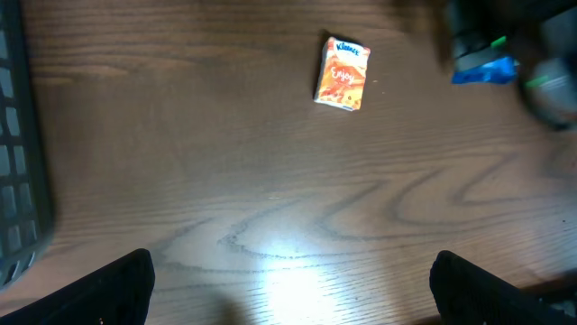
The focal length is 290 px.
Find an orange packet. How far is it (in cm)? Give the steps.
Location: (345, 55)
Edge pixels: (337, 105), (348, 42)
Size in pixels = sqrt((348 - 337)^2 + (105 - 42)^2) = 64 px
Real size ≈ 7.4 cm
Depth = focal length * real size / size in pixels = 290 * 7.4 / 64 = 33.5 cm
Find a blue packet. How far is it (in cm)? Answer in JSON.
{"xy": [496, 72], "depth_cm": 30.2}
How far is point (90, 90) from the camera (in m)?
0.324
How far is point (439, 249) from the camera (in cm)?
40.0
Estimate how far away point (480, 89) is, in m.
0.401
